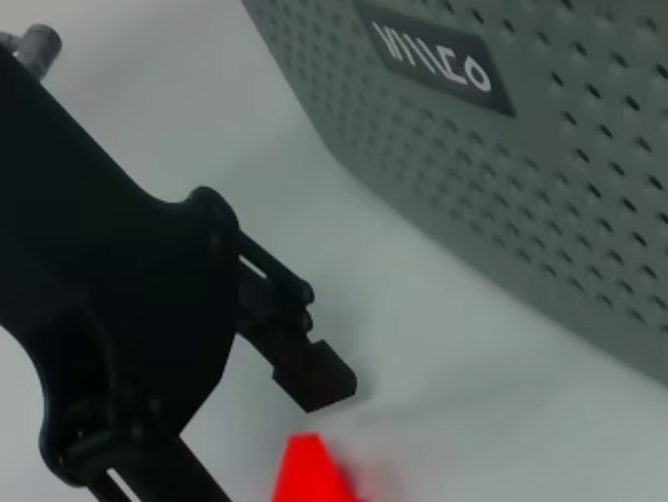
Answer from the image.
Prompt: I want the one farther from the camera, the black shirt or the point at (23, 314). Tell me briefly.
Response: I can't find the black shirt in this picture.

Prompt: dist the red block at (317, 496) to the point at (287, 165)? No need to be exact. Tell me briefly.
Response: Roughly 171 millimeters.

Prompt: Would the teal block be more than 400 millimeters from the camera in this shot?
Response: I can't find the teal block in this picture.

